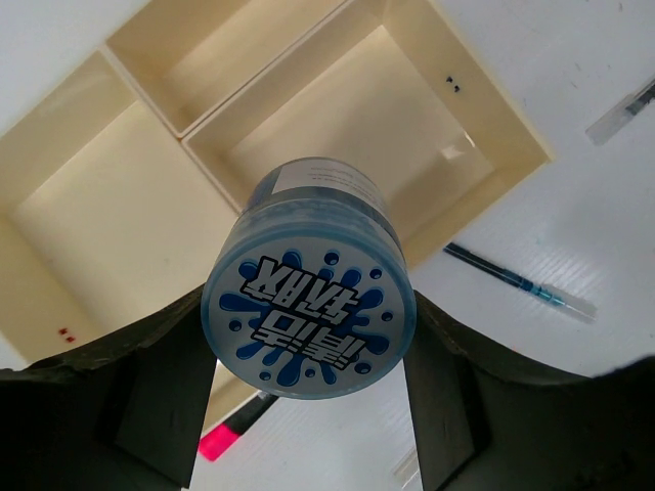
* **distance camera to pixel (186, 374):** 10.7 centimeters.
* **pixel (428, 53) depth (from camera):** 26.7 centimeters.
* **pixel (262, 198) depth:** 12.4 centimeters.
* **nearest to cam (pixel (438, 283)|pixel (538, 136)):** Pixel (538, 136).
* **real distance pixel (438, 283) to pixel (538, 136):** 13.2 centimeters.
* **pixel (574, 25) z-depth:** 29.8 centimeters.
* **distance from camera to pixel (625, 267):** 31.4 centimeters.
